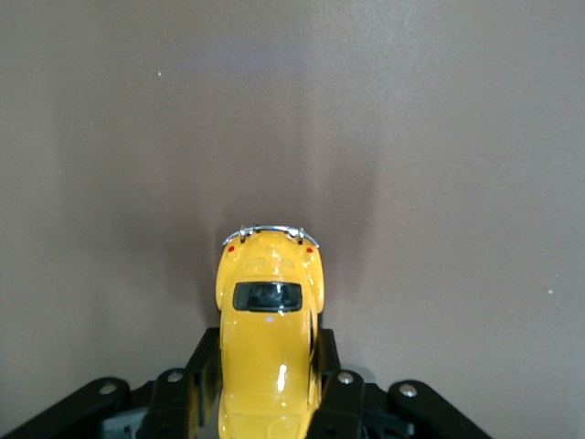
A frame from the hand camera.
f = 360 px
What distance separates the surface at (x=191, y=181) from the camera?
roughly 158 mm
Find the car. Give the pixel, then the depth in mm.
(x=266, y=337), 135 mm
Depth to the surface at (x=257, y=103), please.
roughly 153 mm
